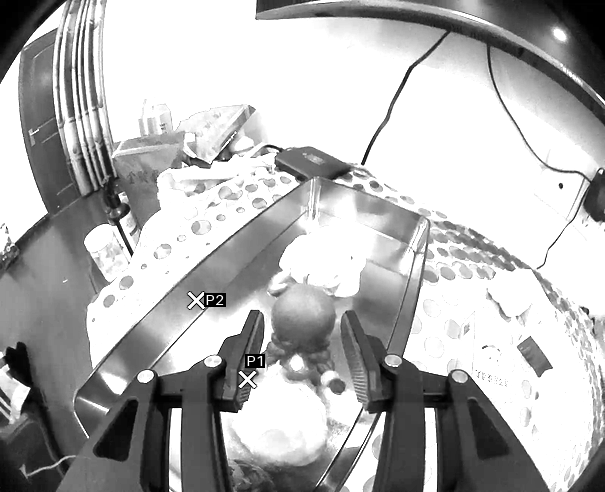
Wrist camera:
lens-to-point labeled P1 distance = 7.8 cm
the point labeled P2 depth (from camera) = 17.7 cm
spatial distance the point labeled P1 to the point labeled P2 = 12.1 cm
